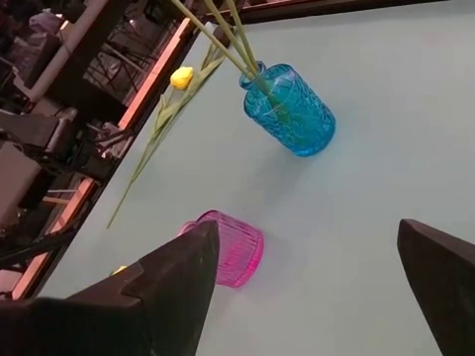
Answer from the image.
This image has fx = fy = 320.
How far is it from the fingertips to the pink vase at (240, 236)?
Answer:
~0.220 meters.
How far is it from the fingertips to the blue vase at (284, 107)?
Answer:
~0.216 meters.
